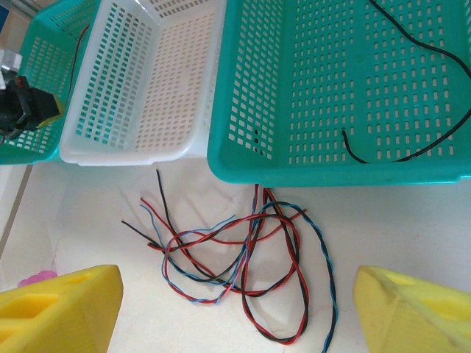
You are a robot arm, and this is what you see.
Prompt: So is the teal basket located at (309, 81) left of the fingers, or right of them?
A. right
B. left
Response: A

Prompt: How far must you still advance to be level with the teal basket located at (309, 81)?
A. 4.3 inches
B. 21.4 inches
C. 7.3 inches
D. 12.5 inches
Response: D

